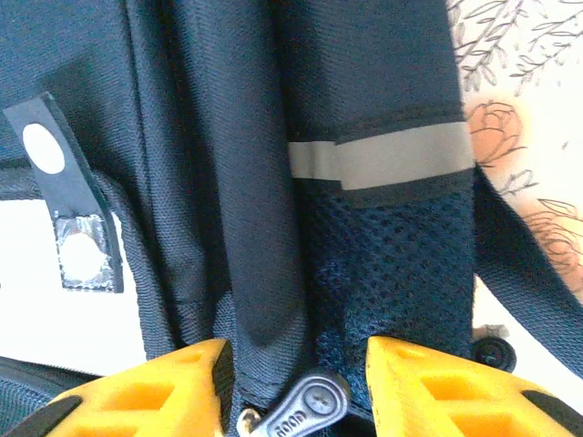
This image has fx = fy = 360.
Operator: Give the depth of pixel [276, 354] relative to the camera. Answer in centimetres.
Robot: 9.1 centimetres
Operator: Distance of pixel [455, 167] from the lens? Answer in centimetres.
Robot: 7.7 centimetres
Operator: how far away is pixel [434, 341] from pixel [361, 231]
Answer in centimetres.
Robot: 3.1 centimetres
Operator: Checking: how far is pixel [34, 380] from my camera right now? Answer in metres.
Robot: 0.122 metres
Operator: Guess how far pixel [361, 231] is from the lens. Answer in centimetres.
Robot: 8.5 centimetres
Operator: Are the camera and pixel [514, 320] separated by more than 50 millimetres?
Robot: yes
